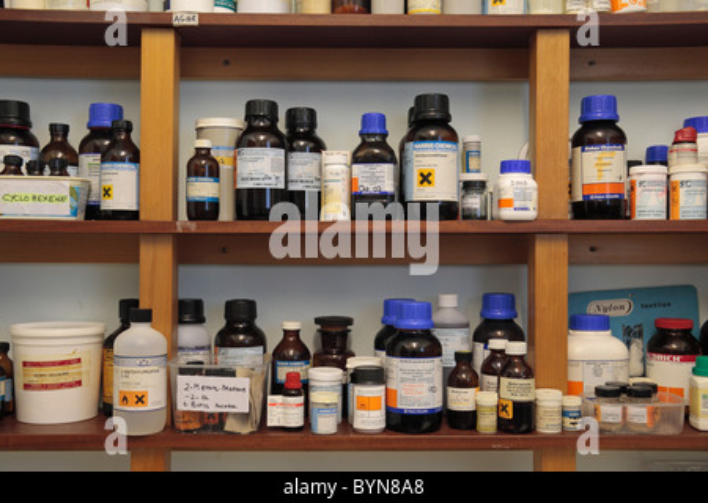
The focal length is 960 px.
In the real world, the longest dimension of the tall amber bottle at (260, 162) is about 21 cm.
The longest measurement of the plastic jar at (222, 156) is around 19 cm.
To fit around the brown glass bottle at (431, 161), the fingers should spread 10 cm.
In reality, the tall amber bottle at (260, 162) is 9 cm wide.
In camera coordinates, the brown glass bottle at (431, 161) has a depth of 170 cm.
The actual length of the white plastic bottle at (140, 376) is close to 21 cm.
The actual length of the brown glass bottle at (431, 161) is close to 22 cm.
